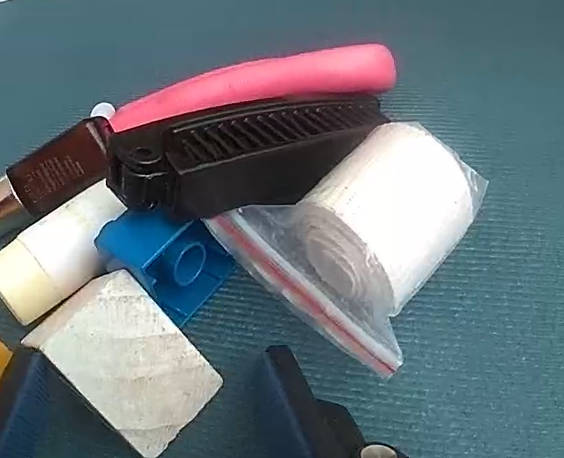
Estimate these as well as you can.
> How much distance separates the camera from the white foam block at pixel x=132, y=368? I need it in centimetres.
11.4 centimetres
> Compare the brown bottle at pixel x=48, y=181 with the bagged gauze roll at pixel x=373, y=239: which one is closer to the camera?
the bagged gauze roll
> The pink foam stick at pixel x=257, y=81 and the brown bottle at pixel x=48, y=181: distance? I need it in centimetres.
7.6 centimetres
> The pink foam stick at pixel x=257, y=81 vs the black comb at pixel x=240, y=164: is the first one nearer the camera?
nope
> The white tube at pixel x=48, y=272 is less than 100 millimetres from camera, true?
nope
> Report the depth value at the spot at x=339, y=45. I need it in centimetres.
24.1 centimetres
